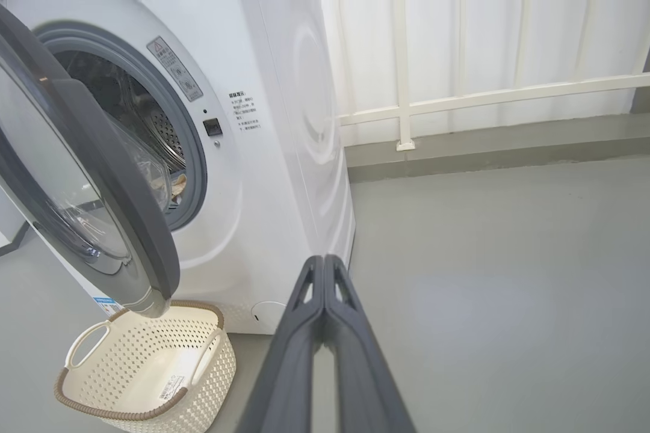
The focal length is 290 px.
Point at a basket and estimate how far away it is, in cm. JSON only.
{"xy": [109, 411], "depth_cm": 40.0}
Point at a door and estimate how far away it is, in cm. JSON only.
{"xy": [109, 180], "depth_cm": 24.7}
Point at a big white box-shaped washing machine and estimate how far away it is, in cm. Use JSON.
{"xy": [265, 211], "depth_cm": 42.5}
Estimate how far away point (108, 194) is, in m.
0.253
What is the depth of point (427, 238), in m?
0.769
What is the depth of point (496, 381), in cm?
44.1
